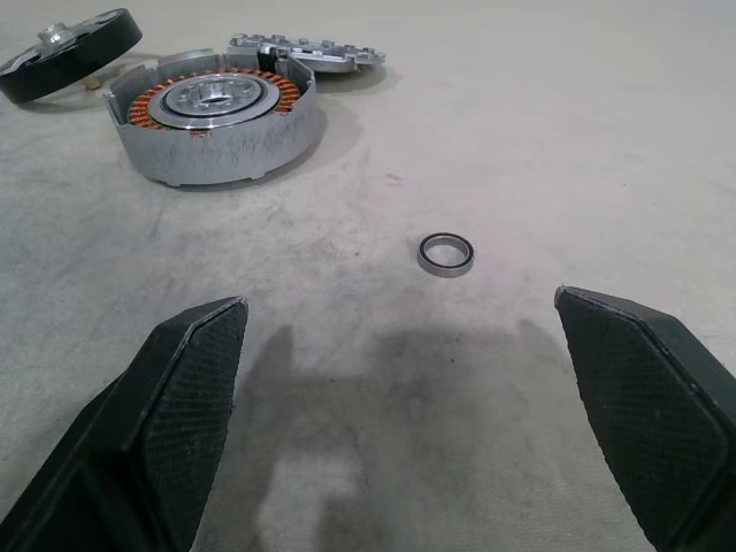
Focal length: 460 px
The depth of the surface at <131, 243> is 0.166 metres.
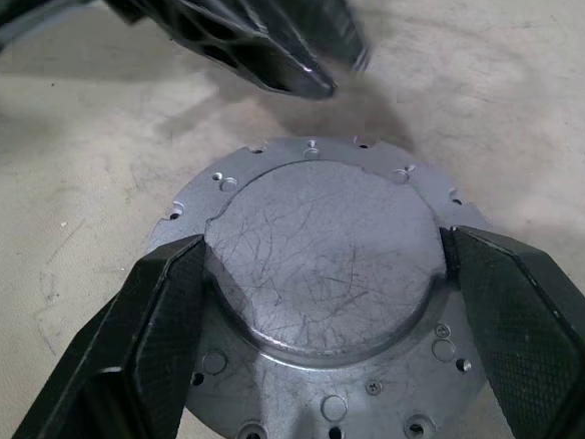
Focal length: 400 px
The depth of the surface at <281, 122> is 0.184 metres.
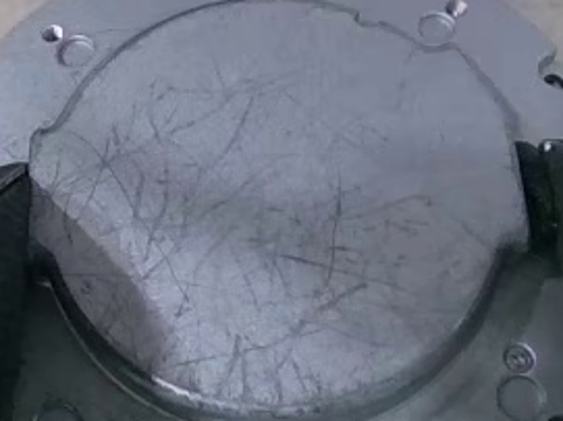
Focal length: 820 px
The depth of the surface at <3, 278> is 0.087 metres.
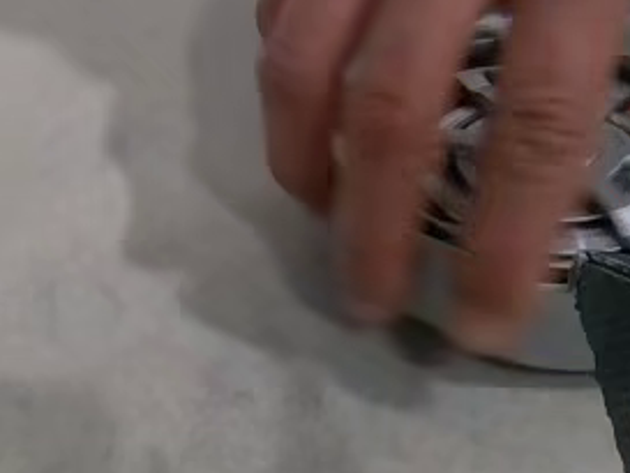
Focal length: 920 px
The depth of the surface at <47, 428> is 0.194 metres.
